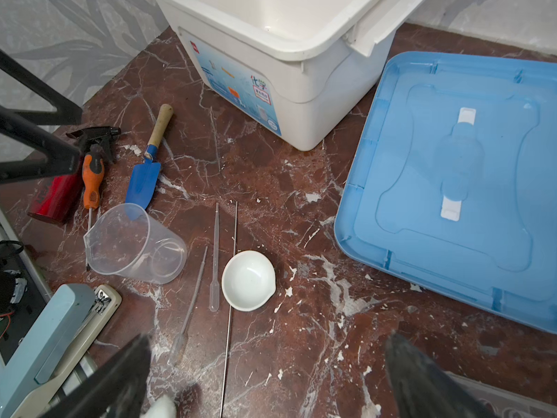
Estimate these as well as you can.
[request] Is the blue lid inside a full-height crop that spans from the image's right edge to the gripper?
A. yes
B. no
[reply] A.
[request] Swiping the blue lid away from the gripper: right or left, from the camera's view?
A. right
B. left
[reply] A.
